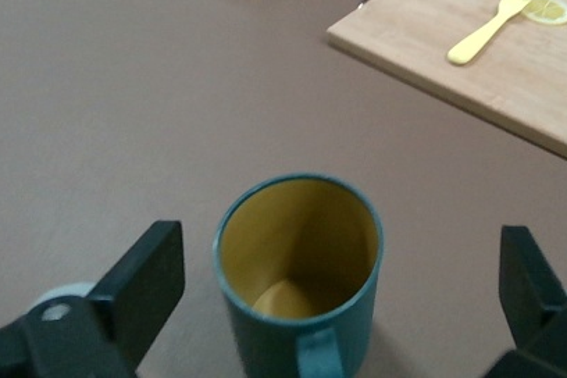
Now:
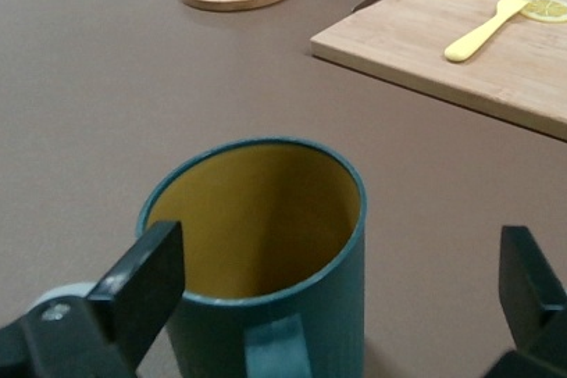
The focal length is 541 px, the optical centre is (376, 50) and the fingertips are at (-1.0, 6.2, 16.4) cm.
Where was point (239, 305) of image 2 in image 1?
[293, 324]
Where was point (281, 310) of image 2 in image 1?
[321, 326]
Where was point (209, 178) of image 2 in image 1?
[253, 208]
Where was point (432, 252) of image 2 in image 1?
[429, 246]
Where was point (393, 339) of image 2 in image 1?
[396, 319]
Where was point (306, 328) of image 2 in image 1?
[338, 337]
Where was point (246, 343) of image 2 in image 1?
[298, 348]
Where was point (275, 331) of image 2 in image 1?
[317, 340]
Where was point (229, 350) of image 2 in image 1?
[280, 349]
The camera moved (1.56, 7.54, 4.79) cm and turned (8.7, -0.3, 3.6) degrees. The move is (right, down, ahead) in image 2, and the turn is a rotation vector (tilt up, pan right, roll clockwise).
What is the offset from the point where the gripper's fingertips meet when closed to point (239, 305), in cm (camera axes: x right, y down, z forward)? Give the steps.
Same point in image 1: (293, 324)
Lens distortion: small
With the camera's turn undone = (293, 324) rotated by (-8.7, 0.3, -3.6) degrees = (310, 442)
Disparity in y = 442 - 305 = 137 px
Pixels from centre = 442 - 50 = 392 px
Depth = (focal length × move down - pixels from centre × move ahead) / disparity = (541 × 7.54 - 392 × 4.79) / 137 = (4079.14 - 1877.68) / 137 = 2201.46 / 137 = 16.1 cm
Right of the camera = (x - centre x) × depth / focal length = (239 - 376) × 16.1 / 541 = -4.1 cm
Down from the camera = (y - centre y) × depth / focal length = (305 - 50) × 16.1 / 541 = 7.6 cm
From the fingertips = (right, down, depth) - fingertips = (-4.1, 7.6, 16.1) - (-1.0, 6.2, 16.4) = (-3.1, 1.4, -0.3) cm
Is that point where the fingertips would close? maybe
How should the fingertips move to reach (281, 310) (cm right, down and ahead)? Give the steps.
Same point in image 1: (321, 326)
Lens distortion: small
With the camera's turn undone = (321, 326) rotated by (-8.7, 0.3, -3.6) degrees = (341, 442)
Disparity in y = 442 - 310 = 132 px
Pixels from centre = 442 - 50 = 392 px
Depth = (focal length × move down - pixels from centre × move ahead) / disparity = (541 × 7.54 - 392 × 4.79) / 132 = (4079.14 - 1877.68) / 132 = 2201.46 / 132 = 16.7 cm
Right of the camera = (x - centre x) × depth / focal length = (281 - 376) × 16.7 / 541 = -2.9 cm
Down from the camera = (y - centre y) × depth / focal length = (310 - 50) × 16.7 / 541 = 8.0 cm
From the fingertips = (right, down, depth) - fingertips = (-2.9, 8.0, 16.7) - (-1.0, 6.2, 16.4) = (-1.9, 1.8, 0.3) cm
Is that point where the fingertips would close? no
